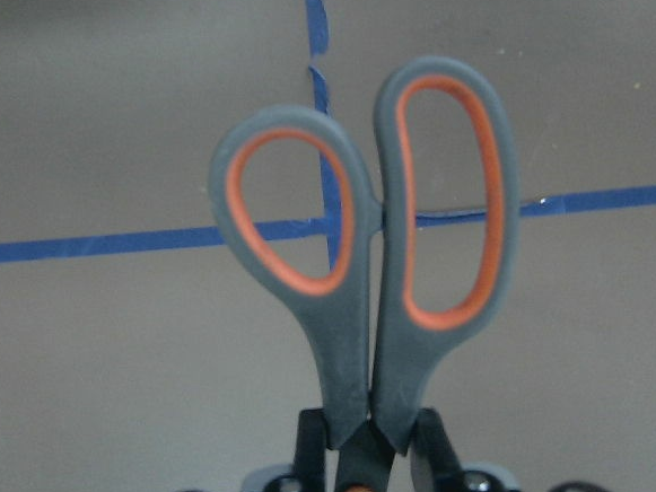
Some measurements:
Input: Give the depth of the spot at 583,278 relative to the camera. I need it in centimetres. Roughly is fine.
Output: 27 centimetres
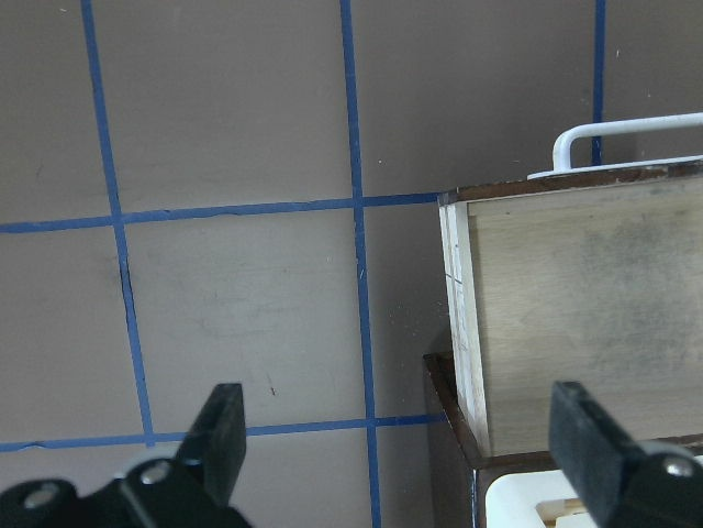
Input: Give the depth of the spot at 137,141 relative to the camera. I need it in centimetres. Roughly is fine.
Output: 50 centimetres
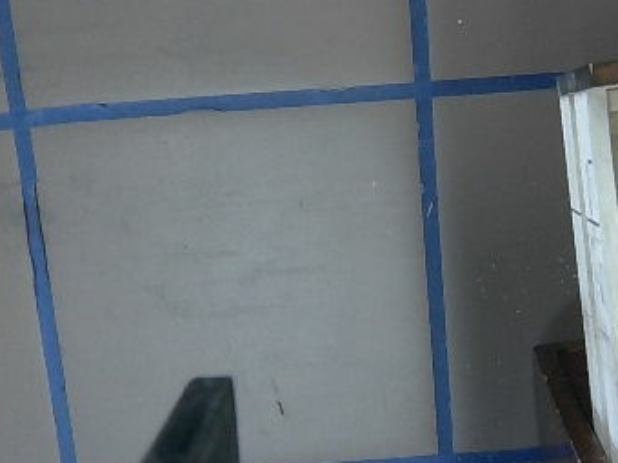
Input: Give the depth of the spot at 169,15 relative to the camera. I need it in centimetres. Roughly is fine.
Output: 50 centimetres
